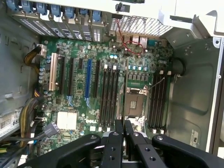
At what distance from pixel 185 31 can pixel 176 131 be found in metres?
0.22

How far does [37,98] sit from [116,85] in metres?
0.17

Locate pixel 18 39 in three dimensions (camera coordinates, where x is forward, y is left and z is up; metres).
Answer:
(0.249, 0.170, 0.085)

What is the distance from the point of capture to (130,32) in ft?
0.99

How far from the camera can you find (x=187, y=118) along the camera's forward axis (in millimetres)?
285

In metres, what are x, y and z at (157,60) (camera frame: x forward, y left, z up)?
(0.350, -0.115, 0.064)

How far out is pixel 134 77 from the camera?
340 mm

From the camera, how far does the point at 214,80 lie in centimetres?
21.5

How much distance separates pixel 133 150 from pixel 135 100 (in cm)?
26.1

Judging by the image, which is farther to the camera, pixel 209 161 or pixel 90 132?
pixel 90 132

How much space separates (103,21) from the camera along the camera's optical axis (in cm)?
22.4

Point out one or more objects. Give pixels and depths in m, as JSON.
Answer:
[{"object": "motherboard", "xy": [88, 88], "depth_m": 0.331}]

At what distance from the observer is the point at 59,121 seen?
1.083ft

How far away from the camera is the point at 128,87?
34.6cm

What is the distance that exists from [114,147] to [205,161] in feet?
0.17

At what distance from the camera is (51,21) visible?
226 millimetres

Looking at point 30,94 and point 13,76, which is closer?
point 13,76

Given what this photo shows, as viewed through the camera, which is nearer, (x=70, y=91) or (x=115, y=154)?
(x=115, y=154)
